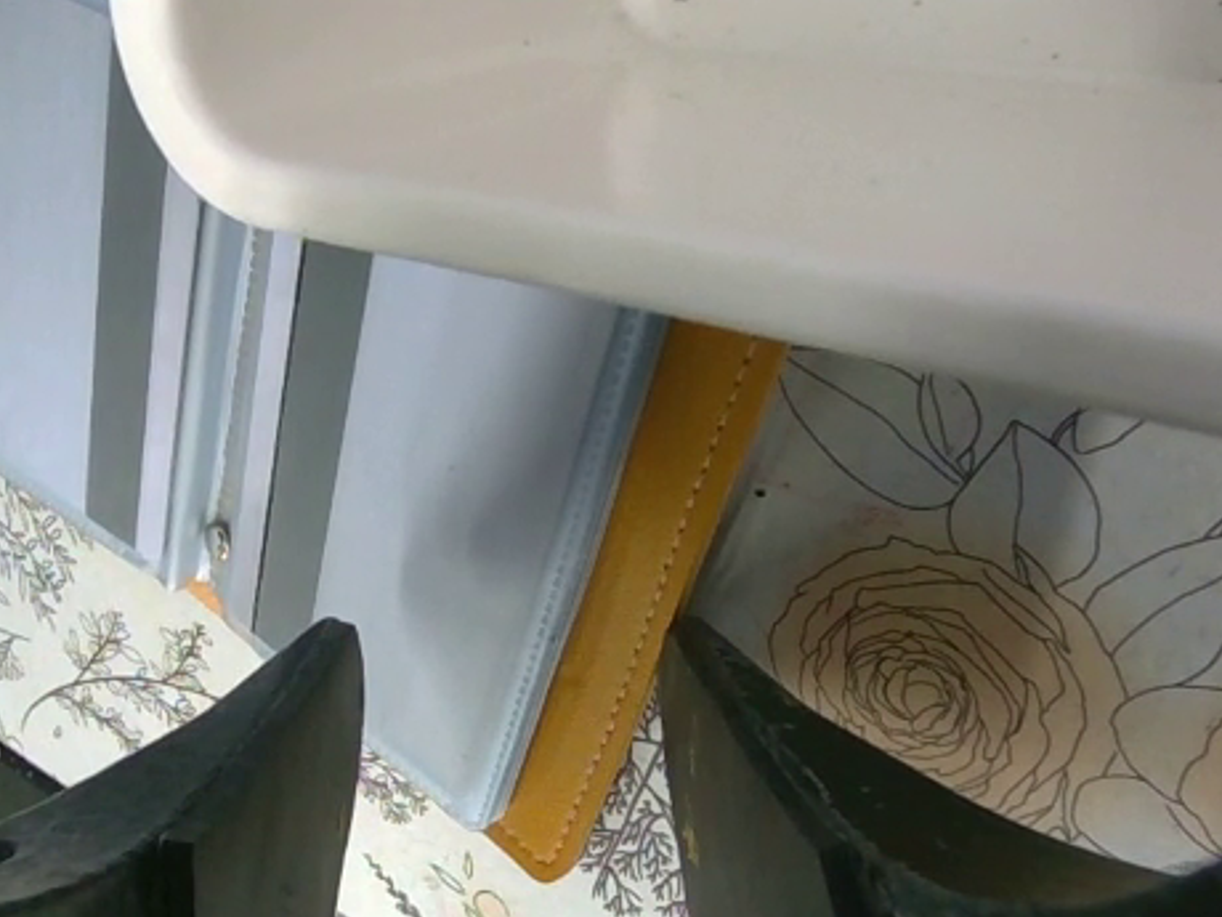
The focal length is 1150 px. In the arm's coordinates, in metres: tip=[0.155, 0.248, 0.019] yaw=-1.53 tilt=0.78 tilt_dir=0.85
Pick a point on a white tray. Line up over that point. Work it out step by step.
White tray: pixel (1008, 65)
Going straight down, the gripper lands at: (533, 630)
Error right in the picture ~ 0.050 m
Error up in the picture ~ 0.070 m
Picture right, in the arm's axes = (cos(yaw), sin(yaw)) = (cos(-1.53), sin(-1.53)) = (0.041, -0.999)
Picture up, in the arm's axes = (-sin(yaw), cos(yaw)) = (0.999, 0.041)
Move = error right * picture right + error up * picture up = 0.050 * (0.041, -0.999) + 0.070 * (0.999, 0.041) = (0.072, -0.047) m
Target = tip + move = (0.155, 0.248) + (0.072, -0.047) = (0.227, 0.201) m
Distance to move = sqrt(0.072**2 + (-0.047)**2) = 0.086 m
Already lined up (within 0.02 m)? 0.086 >= 0.02, so no
